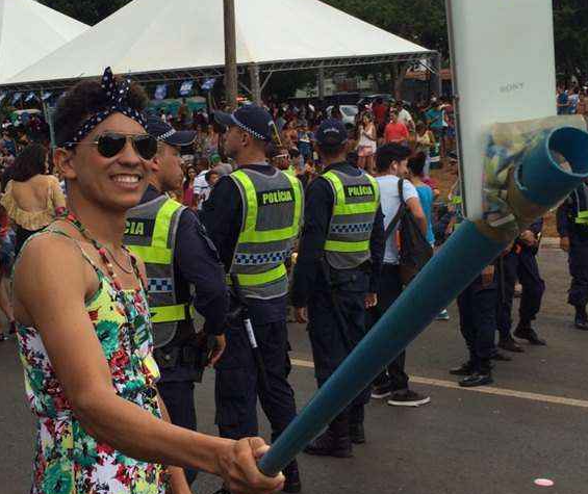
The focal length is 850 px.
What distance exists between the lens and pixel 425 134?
19.2 m

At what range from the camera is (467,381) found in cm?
647

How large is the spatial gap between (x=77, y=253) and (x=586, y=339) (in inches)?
261

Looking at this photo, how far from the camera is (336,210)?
526 cm

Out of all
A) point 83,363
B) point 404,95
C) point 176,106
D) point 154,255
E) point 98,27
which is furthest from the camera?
point 404,95

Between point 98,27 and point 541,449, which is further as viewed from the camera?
point 98,27

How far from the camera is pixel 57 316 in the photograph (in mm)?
1753

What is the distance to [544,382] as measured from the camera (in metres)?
6.57

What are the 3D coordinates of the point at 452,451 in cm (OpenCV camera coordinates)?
(97, 126, 524)

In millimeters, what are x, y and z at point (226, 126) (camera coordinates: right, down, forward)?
(-396, -706, 4980)

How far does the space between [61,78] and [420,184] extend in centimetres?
1340

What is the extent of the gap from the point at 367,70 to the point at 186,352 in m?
36.6

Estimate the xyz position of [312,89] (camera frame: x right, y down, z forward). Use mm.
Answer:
(1038, -8738, 47473)

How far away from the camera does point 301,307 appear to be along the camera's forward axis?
17.2 ft

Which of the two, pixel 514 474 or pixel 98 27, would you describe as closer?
pixel 514 474

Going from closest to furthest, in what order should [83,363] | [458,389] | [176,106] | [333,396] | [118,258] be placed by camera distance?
[333,396], [83,363], [118,258], [458,389], [176,106]

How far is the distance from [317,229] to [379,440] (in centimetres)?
143

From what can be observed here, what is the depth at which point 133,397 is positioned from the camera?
2.01 m

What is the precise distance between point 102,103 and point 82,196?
24 centimetres

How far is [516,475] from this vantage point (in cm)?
486

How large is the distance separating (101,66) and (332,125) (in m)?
13.4

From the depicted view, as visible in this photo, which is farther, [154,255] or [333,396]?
[154,255]

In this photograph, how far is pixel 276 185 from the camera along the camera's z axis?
467cm
